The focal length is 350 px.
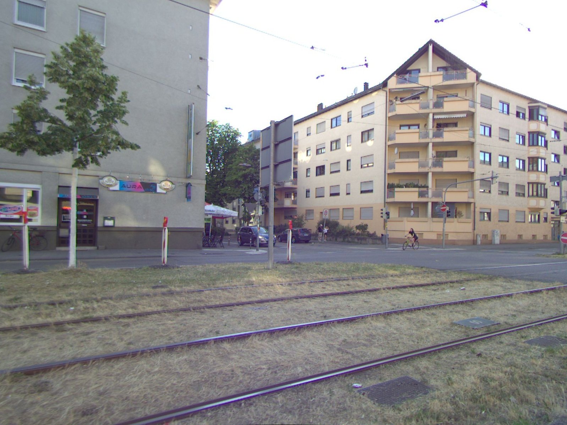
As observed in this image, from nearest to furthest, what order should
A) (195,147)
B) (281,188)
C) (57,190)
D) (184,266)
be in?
(184,266)
(57,190)
(195,147)
(281,188)

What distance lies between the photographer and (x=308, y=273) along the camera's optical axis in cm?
893

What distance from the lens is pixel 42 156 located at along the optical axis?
54.6ft

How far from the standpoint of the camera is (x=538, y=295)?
23.1 ft

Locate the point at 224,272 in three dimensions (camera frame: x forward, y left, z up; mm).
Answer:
(8739, 1469, -1434)

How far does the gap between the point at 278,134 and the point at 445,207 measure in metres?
27.8

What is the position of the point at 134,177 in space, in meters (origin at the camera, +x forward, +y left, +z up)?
(18.72, 7.97, 1.78)

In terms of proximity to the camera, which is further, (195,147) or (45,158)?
(195,147)

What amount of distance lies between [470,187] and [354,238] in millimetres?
11910

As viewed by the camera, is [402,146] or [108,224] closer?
[108,224]

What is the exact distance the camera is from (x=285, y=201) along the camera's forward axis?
50075mm

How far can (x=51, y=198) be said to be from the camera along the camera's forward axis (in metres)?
16.9

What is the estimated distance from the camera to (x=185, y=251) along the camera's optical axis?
16.6 meters

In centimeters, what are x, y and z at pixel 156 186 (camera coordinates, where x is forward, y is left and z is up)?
(1932, 701, 137)

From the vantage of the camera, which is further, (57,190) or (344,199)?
(344,199)

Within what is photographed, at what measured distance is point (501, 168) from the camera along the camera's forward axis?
3705cm

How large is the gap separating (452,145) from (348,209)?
1266cm

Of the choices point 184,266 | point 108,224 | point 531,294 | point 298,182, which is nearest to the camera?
point 531,294

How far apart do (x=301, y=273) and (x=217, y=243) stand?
16108mm

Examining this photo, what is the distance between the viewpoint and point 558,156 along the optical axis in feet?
142

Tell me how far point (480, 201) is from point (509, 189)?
18.2 ft

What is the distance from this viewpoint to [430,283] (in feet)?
27.1

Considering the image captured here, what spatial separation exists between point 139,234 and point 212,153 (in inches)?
1557
